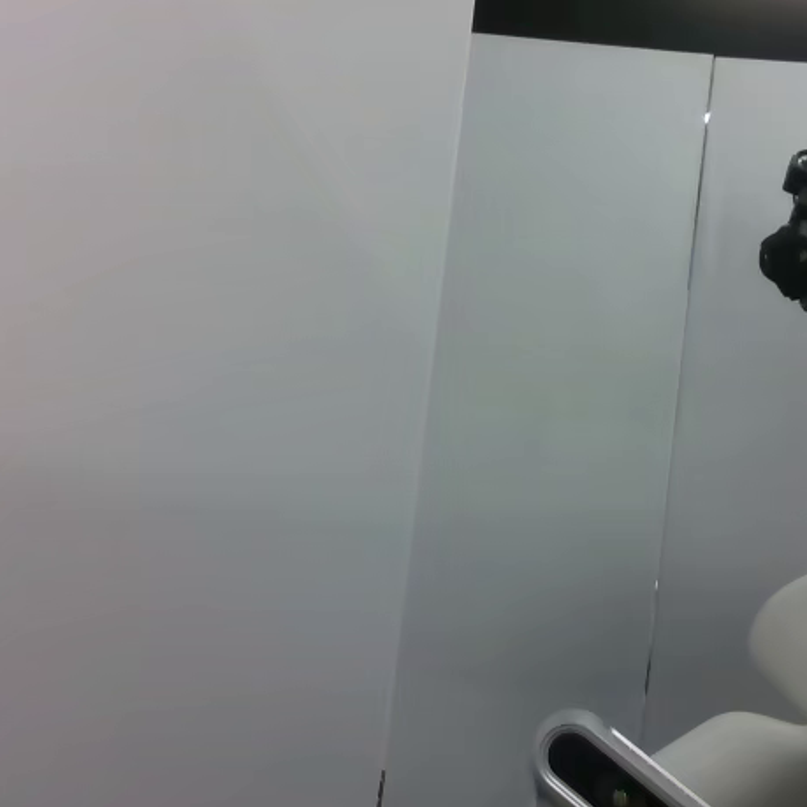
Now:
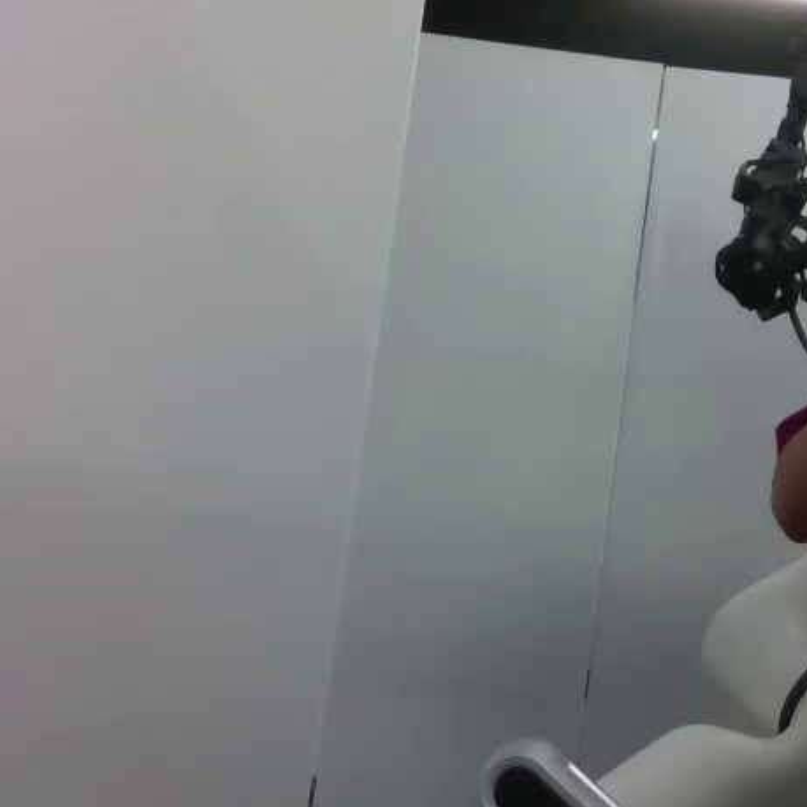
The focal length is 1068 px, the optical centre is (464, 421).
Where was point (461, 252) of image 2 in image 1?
[514, 249]
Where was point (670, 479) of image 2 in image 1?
[727, 470]
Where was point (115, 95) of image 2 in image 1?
[176, 112]
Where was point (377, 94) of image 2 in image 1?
[427, 101]
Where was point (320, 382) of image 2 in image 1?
[378, 384]
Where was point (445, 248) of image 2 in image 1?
[498, 246]
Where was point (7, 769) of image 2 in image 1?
[89, 760]
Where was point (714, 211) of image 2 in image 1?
[768, 203]
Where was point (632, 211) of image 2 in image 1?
[684, 204]
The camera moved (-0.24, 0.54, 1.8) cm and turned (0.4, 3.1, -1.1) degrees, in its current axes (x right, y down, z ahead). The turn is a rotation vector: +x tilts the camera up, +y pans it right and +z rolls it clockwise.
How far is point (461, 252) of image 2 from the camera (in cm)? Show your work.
Match in image 1: (514, 249)
Lens distortion: small
Without the rotation = (514, 249) rotated by (-0.4, -3.1, 1.1) degrees = (459, 257)
Disparity in y = 257 - 252 = 5 px, too small to triangulate
Depth by eye ≈ 141.9 cm
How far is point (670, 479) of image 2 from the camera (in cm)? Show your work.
Match in image 1: (727, 470)
Lens distortion: small
Without the rotation = (727, 470) rotated by (-0.4, -3.1, 1.1) degrees = (666, 481)
Disparity in x = 666 - 670 = -4 px, too small to triangulate
Depth by eye ≈ 140.6 cm
